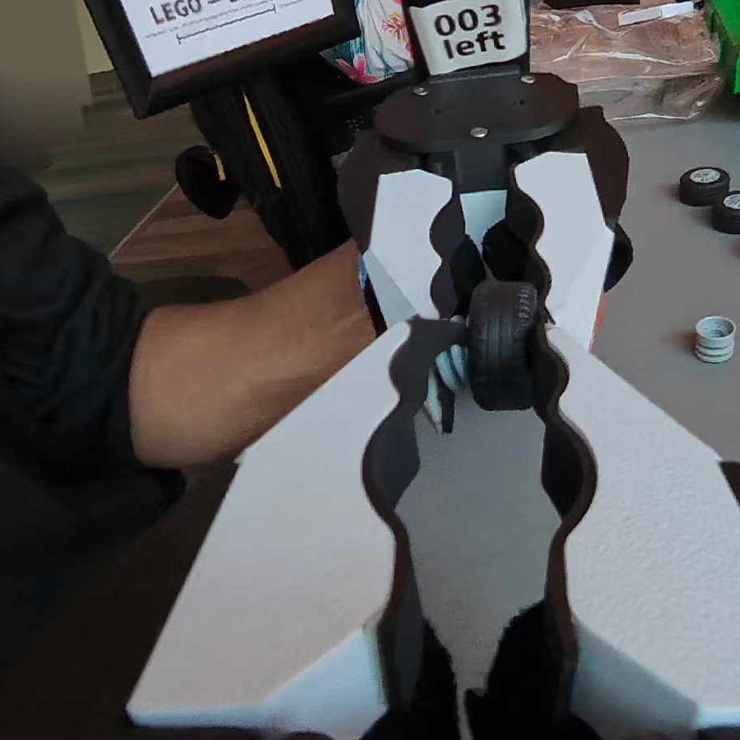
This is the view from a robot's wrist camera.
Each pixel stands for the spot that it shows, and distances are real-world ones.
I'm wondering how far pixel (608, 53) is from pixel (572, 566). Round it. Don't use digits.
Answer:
Fifty-two centimetres
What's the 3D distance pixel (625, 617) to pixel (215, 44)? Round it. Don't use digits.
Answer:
Sixty centimetres
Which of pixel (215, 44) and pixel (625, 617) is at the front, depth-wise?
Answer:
Pixel (625, 617)
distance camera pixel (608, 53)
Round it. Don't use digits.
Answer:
Forty-nine centimetres
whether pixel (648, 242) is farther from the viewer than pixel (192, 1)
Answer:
Nope
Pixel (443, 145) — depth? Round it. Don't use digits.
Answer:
Twenty-two centimetres
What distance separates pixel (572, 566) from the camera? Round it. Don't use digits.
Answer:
Seven centimetres
